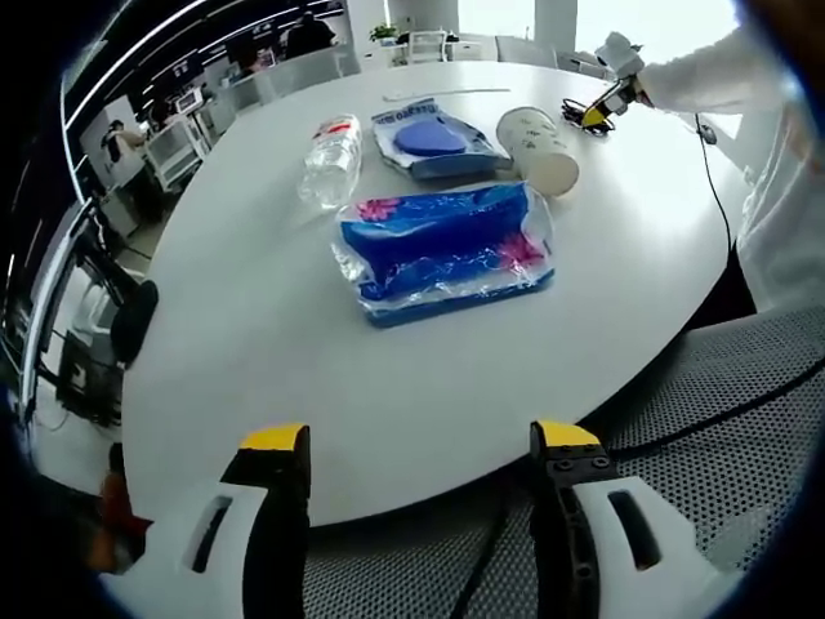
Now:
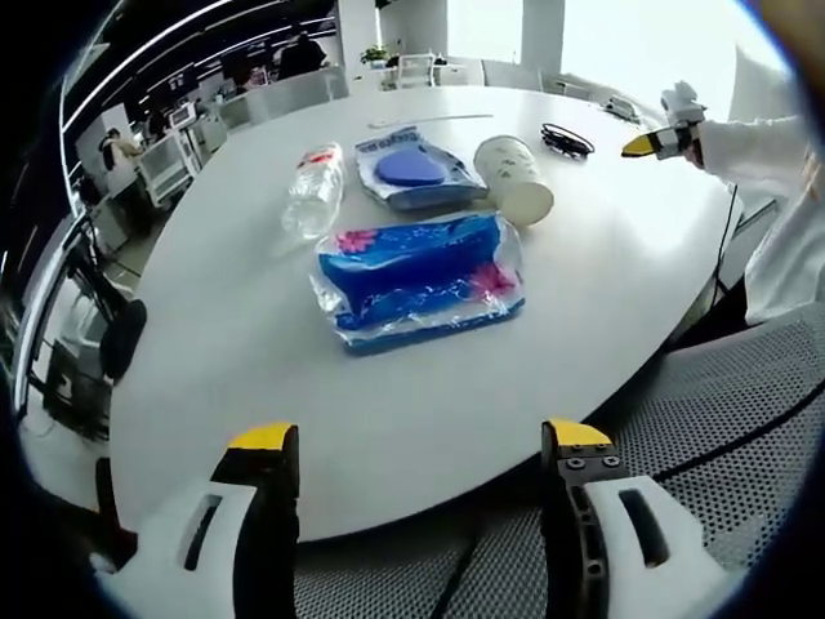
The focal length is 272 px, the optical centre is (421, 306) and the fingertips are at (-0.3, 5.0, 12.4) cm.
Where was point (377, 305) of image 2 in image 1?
[402, 274]
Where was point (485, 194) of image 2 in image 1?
[509, 164]
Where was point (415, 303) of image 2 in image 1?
[442, 272]
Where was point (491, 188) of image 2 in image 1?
[515, 159]
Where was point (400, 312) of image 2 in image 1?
[426, 281]
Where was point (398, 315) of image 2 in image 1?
[425, 284]
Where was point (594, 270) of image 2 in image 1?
[623, 243]
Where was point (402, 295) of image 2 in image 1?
[429, 264]
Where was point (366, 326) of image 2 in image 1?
[391, 296]
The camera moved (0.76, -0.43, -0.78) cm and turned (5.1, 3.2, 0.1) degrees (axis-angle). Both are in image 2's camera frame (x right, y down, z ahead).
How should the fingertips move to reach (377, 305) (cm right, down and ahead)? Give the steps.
Match in image 1: (402, 274)
Lens distortion: small
Corrected for the turn = (402, 274) rotated by (-5.1, -3.2, -0.1) degrees = (387, 298)
Parallax in x = 387 − 377 = 10 px
Pixels from centre = 387 − 421 = -34 px
Depth = (focal length × move right − pixels from centre × move ahead) ÷ parallax = (272 × 0.76 − (-34) × (-0.78)) ÷ 10 = (206.72 − 26.52) ÷ 10 = 180.2 ÷ 10 = 18.0 cm
Right of the camera = (x − centre x) × depth ÷ focal length = (377 − 421) × 18.0 ÷ 272 = -2.9 cm
Down from the camera = (y − centre y) × depth ÷ focal length = (305 − 306) × 18.0 ÷ 272 = -0.1 cm
From the fingertips = (right, down, depth) − fingertips = (-2.9, -0.1, 18.0) − (-0.3, 5.0, 12.4) = (-2.6, -5.1, 5.6) cm
Would closing now pinch that exact spot? no
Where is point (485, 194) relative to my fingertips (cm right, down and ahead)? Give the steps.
Match in image 1: (509, 164)
Lens distortion: too large to triangulate
Depth ≈ 25.1 cm
Right of the camera ≈ 6.4 cm
Down from the camera ≈ -11.2 cm
From the fingertips = (right, down, depth) − fingertips = (6.4, -11.2, 25.1) − (-0.3, 5.0, 12.4) = (6.7, -16.2, 12.7) cm
Would closing now pinch that exact spot? no
